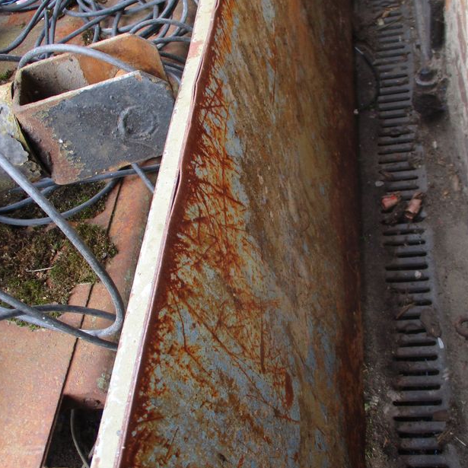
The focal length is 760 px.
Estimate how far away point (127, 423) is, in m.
0.62
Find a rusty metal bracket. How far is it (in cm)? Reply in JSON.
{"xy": [95, 109], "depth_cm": 99.8}
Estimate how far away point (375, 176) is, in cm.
140.8
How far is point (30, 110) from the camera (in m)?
0.98
